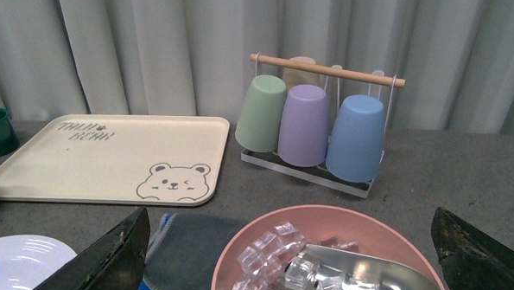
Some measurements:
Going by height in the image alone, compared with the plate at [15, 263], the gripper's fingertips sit higher.
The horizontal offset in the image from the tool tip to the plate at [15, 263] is 11.7 inches left.
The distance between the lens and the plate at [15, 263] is 16.2 inches.
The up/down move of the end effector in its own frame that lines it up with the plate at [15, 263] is 10.5 inches down.
